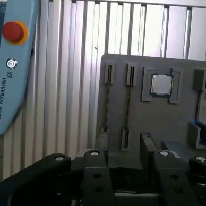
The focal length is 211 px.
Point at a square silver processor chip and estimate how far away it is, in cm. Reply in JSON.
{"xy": [162, 85], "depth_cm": 34.7}
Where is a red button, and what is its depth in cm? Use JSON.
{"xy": [13, 32], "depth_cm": 30.7}
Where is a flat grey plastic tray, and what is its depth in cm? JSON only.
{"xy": [156, 121], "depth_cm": 36.2}
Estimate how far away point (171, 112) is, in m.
0.361
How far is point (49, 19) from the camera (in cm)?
35.9
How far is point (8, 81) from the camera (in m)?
0.332
